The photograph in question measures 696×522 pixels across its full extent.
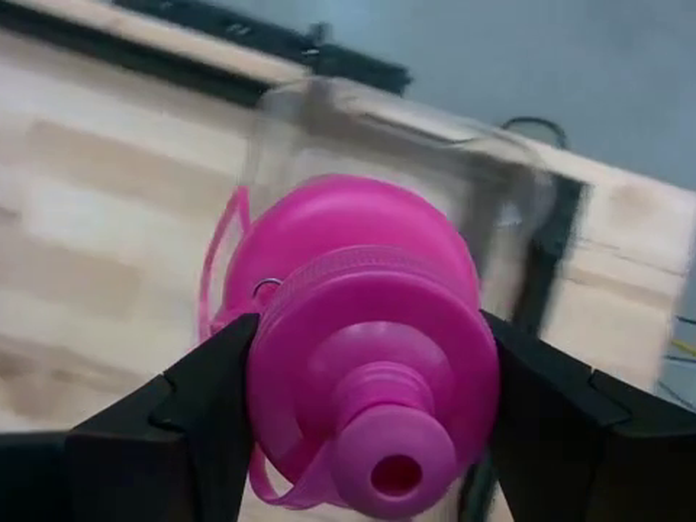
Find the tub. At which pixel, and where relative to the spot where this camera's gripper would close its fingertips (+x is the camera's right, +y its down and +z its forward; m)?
(447,138), offset (0.071, -0.114, 0.261)

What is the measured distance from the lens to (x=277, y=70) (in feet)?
1.178

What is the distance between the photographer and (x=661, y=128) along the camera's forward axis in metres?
1.334

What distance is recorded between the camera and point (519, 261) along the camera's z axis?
38.0 centimetres

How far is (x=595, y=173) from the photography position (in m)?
0.389

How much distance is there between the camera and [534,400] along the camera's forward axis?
7.6cm

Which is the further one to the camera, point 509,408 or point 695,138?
point 695,138

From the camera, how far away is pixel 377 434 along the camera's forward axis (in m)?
0.066

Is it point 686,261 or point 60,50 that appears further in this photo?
point 686,261

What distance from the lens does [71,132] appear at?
34.4 centimetres

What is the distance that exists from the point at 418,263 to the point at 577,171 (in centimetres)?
35.3

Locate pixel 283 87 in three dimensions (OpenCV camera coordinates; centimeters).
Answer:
(-4.9, -13.0, 35.2)

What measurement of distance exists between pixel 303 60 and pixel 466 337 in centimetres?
32.5

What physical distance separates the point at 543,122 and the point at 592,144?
150mm

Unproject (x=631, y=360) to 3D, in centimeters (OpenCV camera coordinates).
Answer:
(23.0, 8.1, 39.0)

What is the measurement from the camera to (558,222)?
0.359 metres

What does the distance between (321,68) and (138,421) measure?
1.057 ft

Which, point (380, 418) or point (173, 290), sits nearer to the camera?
point (380, 418)
